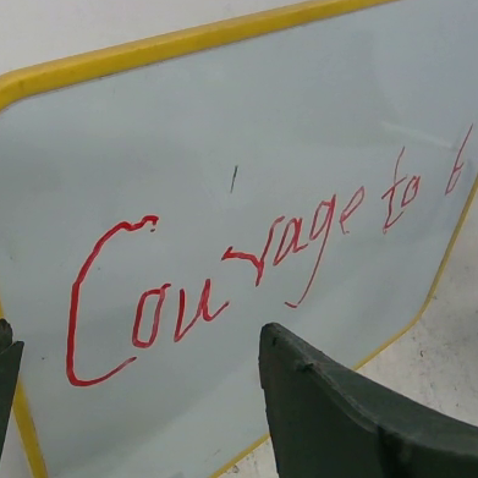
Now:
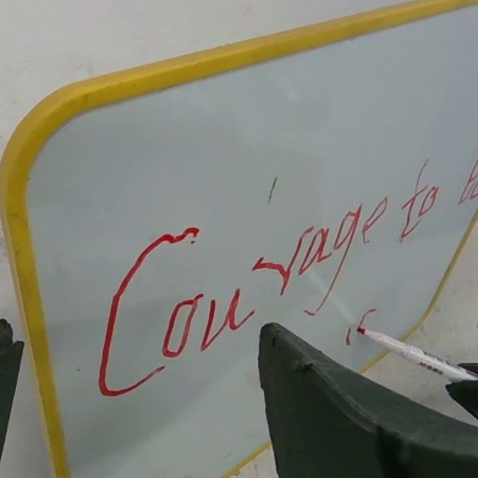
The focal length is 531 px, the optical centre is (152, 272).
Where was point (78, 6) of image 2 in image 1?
[57, 20]
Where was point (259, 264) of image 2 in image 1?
[229, 254]
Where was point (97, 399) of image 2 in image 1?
[66, 389]
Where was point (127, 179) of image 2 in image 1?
[75, 167]
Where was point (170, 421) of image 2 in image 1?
[153, 416]
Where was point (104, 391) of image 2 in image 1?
[74, 381]
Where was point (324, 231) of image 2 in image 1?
[297, 221]
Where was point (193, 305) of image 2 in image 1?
[161, 294]
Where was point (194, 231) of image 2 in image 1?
[153, 219]
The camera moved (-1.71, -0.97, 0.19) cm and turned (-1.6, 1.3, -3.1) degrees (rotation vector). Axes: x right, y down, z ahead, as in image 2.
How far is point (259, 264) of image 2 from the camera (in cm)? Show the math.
Match in image 1: (229, 254)
Lens distortion: small
With the camera's turn undone = (229, 254) rotated by (1.6, -1.3, 3.1) degrees = (218, 243)
Parallax in x = 218 - 259 = -41 px
Pixels from centre = 218 - 152 = 66 px
Depth = (focal length · move right - pixels from centre · move ahead) / parallax = (531 · (-1.71) - 66 · 0.19) / (-41) = (-908.01 - 12.54) / (-41) = -920.55 / (-41) = 22.5 cm
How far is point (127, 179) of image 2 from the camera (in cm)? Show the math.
Match in image 1: (75, 167)
Lens distortion: small
With the camera's turn undone = (75, 167) rotated by (1.6, -1.3, 3.1) degrees = (68, 147)
Parallax in x = 68 - 127 = -59 px
Pixels from centre = 68 - 152 = -84 px
Depth = (focal length · move right - pixels from centre · move ahead) / parallax = (531 · (-1.71) - (-84) · 0.19) / (-59) = (-908.01 - (-15.96)) / (-59) = -892.05 / (-59) = 15.1 cm
